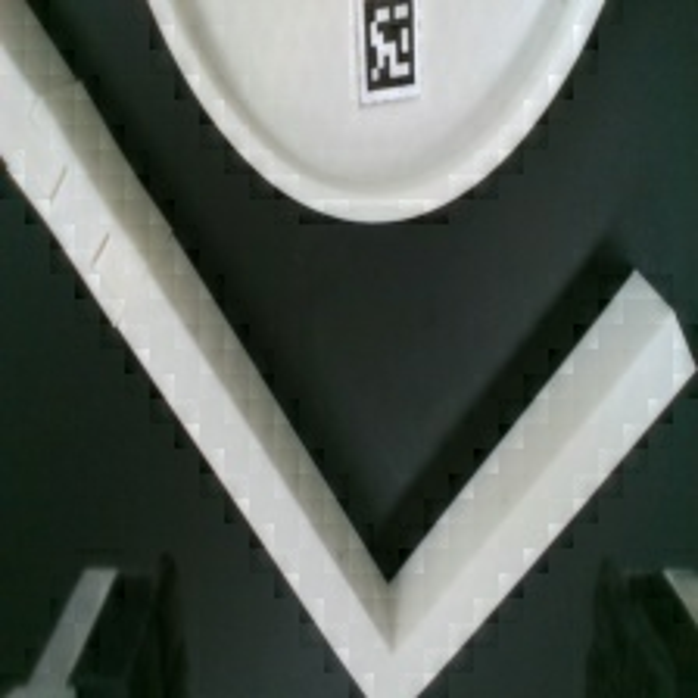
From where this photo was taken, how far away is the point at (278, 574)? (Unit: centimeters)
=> About 26.3 cm.
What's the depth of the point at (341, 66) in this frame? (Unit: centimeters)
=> About 20.3 cm from the camera.
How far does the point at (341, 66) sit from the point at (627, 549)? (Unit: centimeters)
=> 20.6 cm
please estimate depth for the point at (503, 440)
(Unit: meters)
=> Depth: 0.238 m.
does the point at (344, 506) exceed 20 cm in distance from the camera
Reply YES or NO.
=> YES
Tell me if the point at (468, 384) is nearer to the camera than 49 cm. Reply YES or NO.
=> YES
